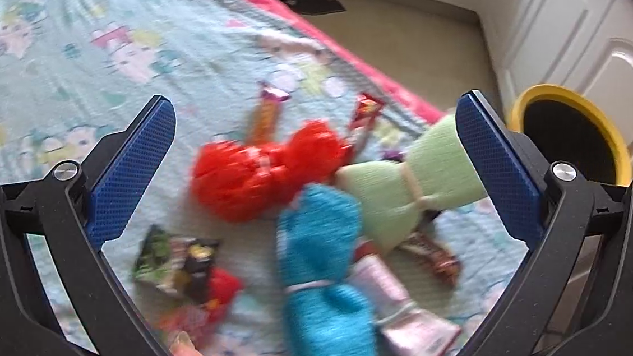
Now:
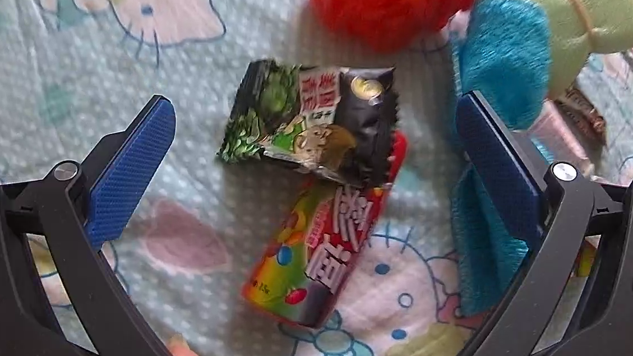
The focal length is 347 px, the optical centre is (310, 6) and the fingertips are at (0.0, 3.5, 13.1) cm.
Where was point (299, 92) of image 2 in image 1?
[170, 248]
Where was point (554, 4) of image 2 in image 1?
[383, 180]
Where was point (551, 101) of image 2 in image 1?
[376, 255]
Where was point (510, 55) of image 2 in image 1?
[311, 233]
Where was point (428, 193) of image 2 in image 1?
[264, 312]
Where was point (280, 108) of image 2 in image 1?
[163, 254]
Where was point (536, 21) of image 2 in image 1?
[340, 207]
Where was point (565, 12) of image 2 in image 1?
[394, 186]
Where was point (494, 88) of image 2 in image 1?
[302, 253]
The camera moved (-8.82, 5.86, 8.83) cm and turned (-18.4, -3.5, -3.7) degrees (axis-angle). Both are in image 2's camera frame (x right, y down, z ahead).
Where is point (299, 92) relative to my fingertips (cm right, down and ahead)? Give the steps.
Same point in image 1: (170, 248)
Lens distortion: too large to triangulate
Depth: about 13.9 cm
Right of the camera = (x - centre x) * depth / focal length = (299 - 310) * 13.9 / 347 = -0.4 cm
Down from the camera = (y - centre y) * depth / focal length = (92 - 6) * 13.9 / 347 = 3.4 cm
Offset = (right, down, depth) - fingertips = (-0.4, 3.4, 13.9) - (0.0, 3.5, 13.1) = (-0.4, -0.1, 0.8) cm
If I closed now, would that point be between the fingertips? maybe
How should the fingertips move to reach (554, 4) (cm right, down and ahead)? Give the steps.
Same point in image 1: (383, 180)
Lens distortion: too large to triangulate
Depth: about 18.2 cm
Right of the camera: about 15.6 cm
Down from the camera: about -0.1 cm
Offset = (right, down, depth) - fingertips = (15.6, -0.1, 18.2) - (0.0, 3.5, 13.1) = (15.6, -3.6, 5.1) cm
If I closed now, would that point be between the fingertips? no
